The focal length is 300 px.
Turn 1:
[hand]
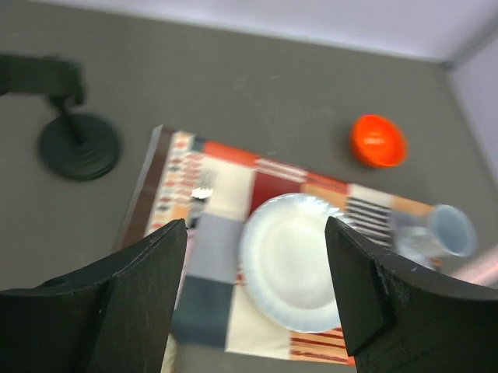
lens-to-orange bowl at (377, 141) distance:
61 cm
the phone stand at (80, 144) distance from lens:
44 cm
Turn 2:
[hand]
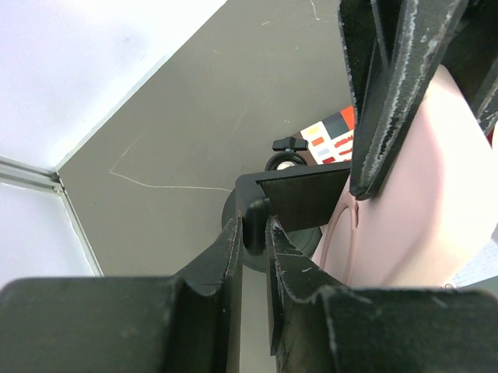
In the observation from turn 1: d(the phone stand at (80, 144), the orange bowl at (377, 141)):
53 cm
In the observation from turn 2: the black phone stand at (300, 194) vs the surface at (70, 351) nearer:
The surface at (70, 351)
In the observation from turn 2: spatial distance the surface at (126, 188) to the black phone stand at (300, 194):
39 cm
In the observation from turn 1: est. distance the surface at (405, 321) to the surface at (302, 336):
42 cm
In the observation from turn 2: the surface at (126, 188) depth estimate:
47 cm
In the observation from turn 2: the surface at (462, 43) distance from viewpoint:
9 cm
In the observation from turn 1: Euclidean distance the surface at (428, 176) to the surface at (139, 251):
70 cm
